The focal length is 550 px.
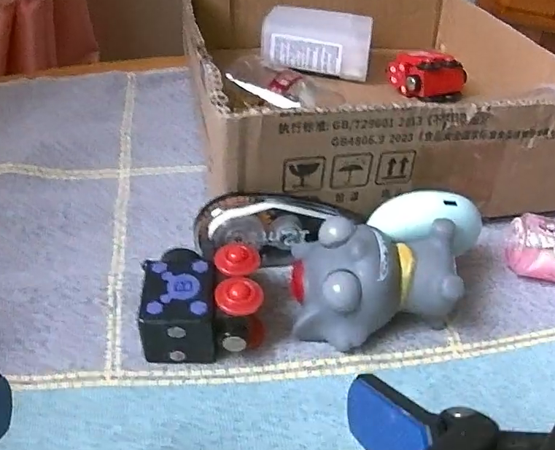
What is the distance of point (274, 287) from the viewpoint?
252 millimetres

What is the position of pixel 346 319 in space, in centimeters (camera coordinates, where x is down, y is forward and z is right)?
(3.8, 21.7, 2.8)

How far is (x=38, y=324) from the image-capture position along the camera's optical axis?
0.719 ft

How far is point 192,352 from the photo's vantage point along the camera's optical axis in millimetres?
210

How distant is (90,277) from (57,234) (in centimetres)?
3.8

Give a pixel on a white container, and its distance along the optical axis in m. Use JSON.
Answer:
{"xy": [318, 43], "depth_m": 0.387}

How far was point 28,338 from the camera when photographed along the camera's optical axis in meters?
0.21

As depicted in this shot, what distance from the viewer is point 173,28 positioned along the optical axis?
92.3cm

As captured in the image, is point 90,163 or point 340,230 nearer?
point 340,230

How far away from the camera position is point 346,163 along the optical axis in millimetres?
253

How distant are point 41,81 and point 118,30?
0.56 m

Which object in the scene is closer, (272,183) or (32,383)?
(32,383)

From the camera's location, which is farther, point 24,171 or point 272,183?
point 24,171

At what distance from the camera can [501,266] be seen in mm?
279

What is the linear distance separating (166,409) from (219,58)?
12.19 inches

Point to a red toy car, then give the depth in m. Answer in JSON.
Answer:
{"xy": [427, 76], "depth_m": 0.362}

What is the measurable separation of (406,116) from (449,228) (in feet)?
0.18

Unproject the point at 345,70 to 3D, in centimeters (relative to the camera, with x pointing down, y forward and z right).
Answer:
(-11.5, 39.4, 5.3)

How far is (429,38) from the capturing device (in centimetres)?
48.6
